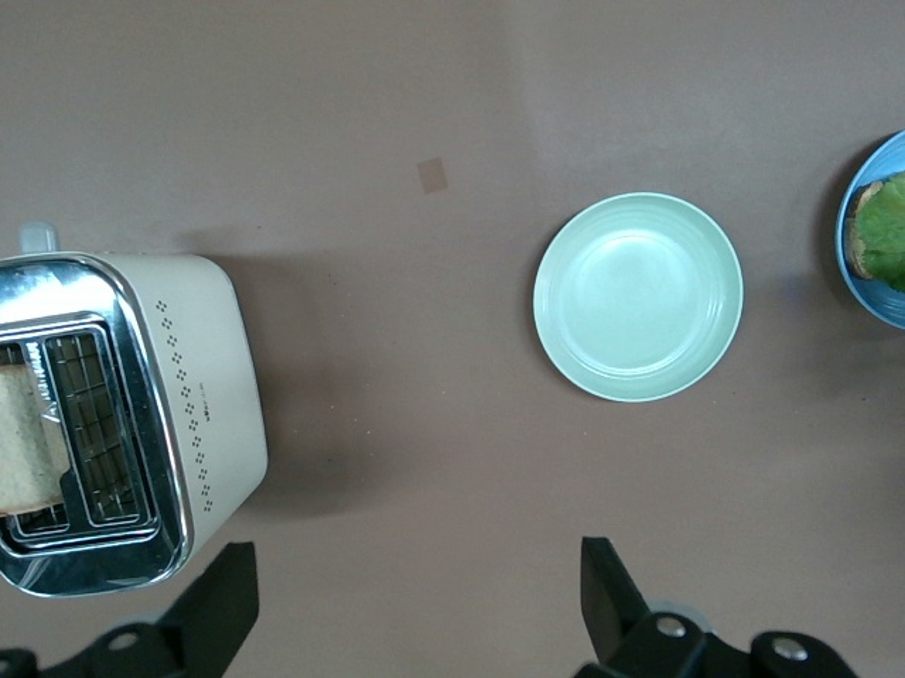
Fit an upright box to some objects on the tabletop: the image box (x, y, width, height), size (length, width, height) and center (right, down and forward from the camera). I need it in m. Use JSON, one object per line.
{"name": "light green plate", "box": [533, 194, 211, 207], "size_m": [0.196, 0.194, 0.016], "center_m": [0.179, -0.039, 0.533]}

